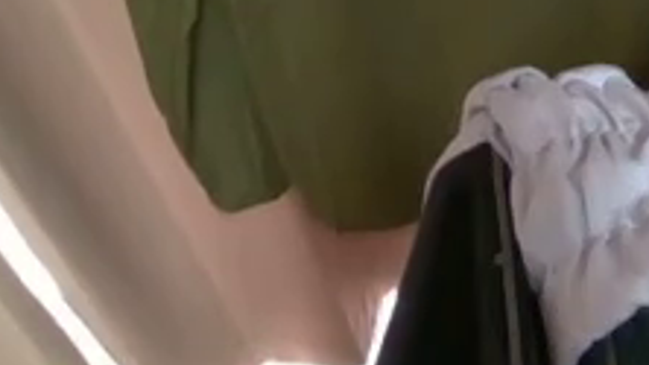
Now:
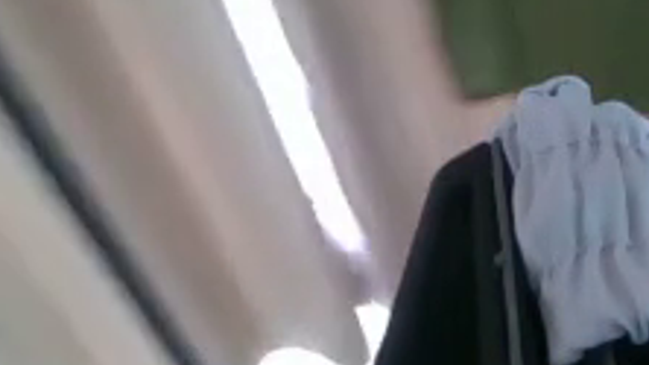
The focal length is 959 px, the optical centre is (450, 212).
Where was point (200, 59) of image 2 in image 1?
out of view
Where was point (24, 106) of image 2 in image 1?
out of view
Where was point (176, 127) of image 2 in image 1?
out of view
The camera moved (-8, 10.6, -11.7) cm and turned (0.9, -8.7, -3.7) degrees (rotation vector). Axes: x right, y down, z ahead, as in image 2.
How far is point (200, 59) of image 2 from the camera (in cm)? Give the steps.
Match in image 1: out of view, so can't triangulate
Depth by eye: about 82.3 cm
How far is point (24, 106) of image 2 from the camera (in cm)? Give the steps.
Match in image 1: out of view, so can't triangulate
Depth by eye: about 56.9 cm
